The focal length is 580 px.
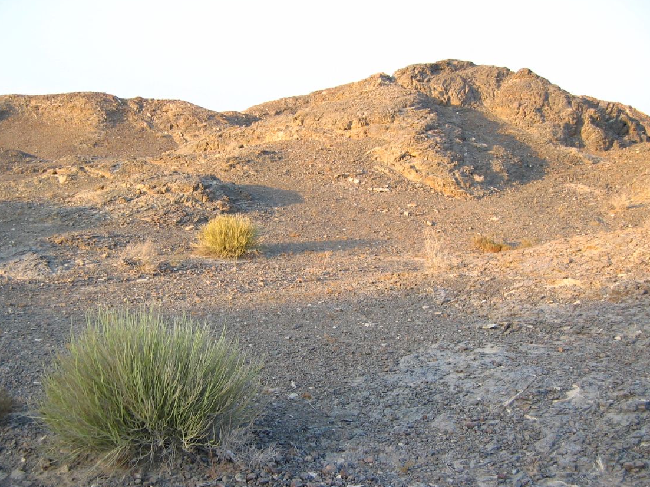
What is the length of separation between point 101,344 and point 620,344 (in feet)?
13.9

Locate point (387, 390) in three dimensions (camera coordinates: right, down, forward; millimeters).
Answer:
(519, 1221, 4814)

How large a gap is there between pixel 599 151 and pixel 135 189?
45.6 feet

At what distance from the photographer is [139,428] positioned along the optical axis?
3.45m

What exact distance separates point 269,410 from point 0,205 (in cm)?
1121

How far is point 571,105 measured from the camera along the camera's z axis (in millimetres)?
19128

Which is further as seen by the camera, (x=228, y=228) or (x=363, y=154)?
(x=363, y=154)

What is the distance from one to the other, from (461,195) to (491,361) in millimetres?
10163

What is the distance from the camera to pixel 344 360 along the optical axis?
5.49 meters

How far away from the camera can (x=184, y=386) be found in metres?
3.61

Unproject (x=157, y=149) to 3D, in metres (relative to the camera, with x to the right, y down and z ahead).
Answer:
(-7.05, -3.94, 24.41)

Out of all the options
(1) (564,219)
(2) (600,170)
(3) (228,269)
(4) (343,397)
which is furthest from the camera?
(2) (600,170)

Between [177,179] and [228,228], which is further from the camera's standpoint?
[177,179]

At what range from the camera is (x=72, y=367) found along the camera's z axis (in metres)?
3.70

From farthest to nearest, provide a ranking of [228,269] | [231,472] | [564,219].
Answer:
[564,219]
[228,269]
[231,472]

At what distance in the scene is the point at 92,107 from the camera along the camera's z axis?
26236mm

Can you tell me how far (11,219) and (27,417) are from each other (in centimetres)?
926

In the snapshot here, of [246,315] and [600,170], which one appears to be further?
[600,170]

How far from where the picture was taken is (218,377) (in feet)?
12.4

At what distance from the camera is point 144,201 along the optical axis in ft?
42.0

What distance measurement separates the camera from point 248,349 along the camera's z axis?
5.69 meters

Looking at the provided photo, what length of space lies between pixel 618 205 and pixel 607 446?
11.6 m

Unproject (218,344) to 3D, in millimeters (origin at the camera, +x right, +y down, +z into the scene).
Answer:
(-729, 693, 3940)
